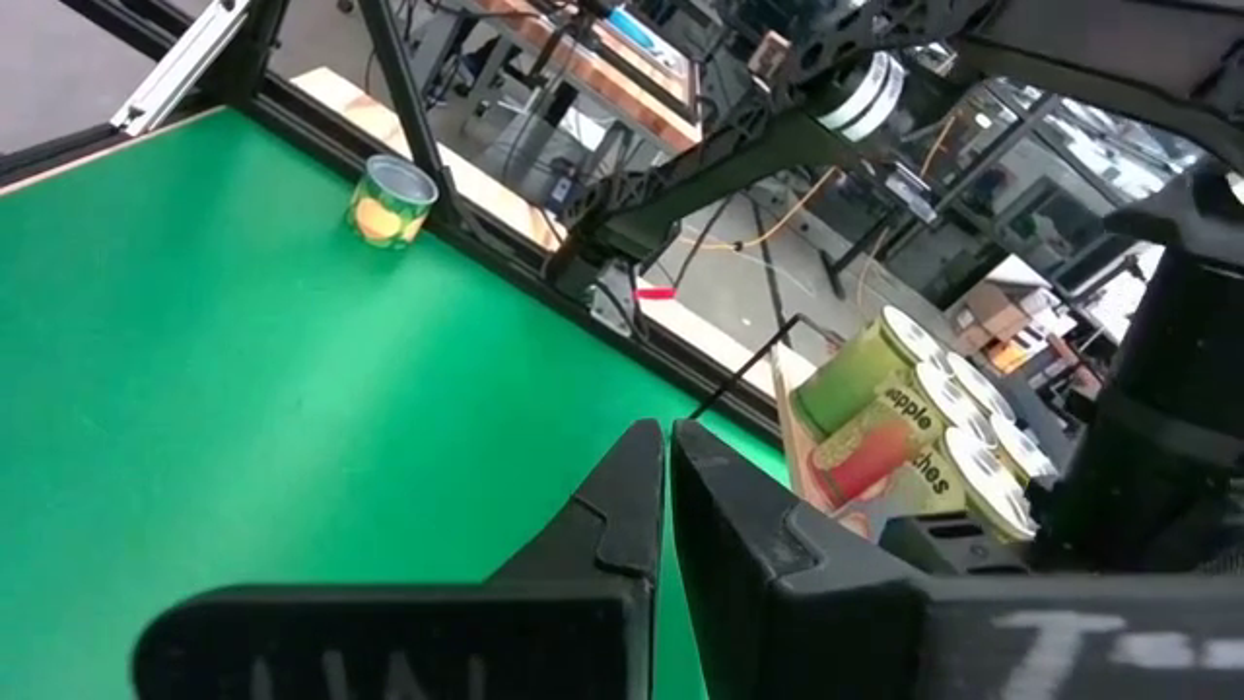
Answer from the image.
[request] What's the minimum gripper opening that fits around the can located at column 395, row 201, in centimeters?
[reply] 6.3 centimetres.
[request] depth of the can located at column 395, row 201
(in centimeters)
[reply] 54.0 centimetres.
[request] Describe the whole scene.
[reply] A tilted view looks past black gripper fingers at a bright green work surface edged with a black frame. Some cans are in view, along with parts of a black robot arm. Behind them is a cluttered workshop with desks, cables and boxes.
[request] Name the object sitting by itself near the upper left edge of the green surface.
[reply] A can
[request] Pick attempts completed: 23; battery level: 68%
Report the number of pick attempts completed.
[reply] 23 pick attempts
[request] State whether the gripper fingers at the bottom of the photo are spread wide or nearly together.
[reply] The gripper fingers are nearly together.
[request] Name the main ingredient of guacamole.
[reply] Avocado
